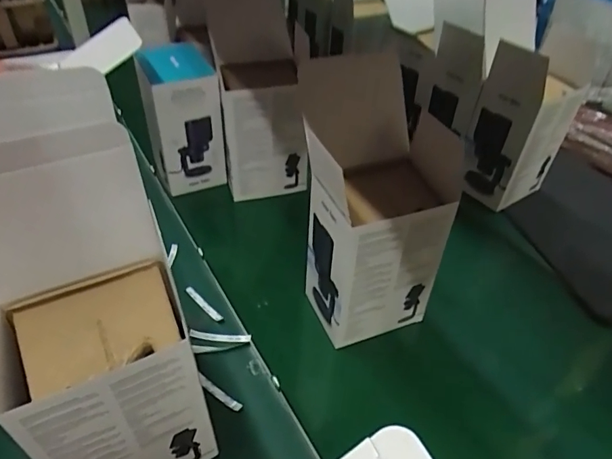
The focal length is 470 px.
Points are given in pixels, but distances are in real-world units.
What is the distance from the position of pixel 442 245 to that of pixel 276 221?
1.279 ft

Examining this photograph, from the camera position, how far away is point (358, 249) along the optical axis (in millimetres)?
546

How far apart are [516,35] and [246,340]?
0.678 m

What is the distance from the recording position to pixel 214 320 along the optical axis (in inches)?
27.54

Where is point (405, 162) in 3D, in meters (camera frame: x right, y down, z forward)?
(0.134, -0.090, 0.632)

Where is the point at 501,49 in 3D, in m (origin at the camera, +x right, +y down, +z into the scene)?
(0.299, -0.276, 0.721)

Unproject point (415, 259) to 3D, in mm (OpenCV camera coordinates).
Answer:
(142, 39, 611)

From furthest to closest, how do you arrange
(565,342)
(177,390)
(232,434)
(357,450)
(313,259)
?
1. (565,342)
2. (313,259)
3. (232,434)
4. (177,390)
5. (357,450)

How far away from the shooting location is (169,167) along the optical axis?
89.2cm

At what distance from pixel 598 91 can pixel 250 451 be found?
137.6cm

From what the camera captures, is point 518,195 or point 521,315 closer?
point 521,315

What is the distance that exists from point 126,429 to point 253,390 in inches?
8.43

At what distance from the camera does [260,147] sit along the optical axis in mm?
859

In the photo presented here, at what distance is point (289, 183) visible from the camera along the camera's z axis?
952mm

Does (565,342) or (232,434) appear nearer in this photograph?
(232,434)

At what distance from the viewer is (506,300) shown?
81.3 centimetres

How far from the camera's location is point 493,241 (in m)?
0.852

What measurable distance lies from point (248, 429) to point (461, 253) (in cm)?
50.1

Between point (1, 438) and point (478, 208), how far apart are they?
0.828 meters

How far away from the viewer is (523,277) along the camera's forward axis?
2.639 feet

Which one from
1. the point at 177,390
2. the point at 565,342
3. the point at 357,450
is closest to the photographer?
the point at 357,450

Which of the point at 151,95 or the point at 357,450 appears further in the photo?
the point at 151,95

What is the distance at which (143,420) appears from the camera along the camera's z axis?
43.1 cm
